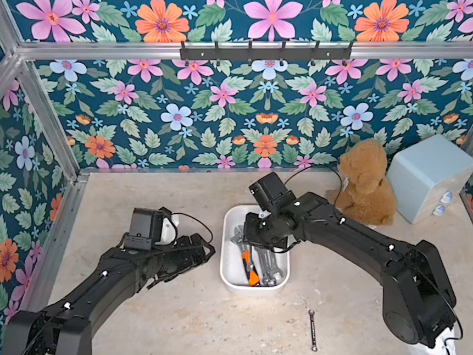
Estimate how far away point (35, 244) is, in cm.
108.3
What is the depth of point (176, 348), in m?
0.90
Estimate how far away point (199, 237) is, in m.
0.83
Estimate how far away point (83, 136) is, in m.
1.17
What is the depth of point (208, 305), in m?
0.95
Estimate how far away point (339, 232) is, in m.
0.65
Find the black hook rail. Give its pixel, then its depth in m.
(249, 53), 0.945 m
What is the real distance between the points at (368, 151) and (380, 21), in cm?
29.7
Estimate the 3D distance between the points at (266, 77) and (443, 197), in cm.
55.8
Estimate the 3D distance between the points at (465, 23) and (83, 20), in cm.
86.6
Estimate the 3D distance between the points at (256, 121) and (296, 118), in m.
0.11
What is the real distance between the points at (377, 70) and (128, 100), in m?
0.65
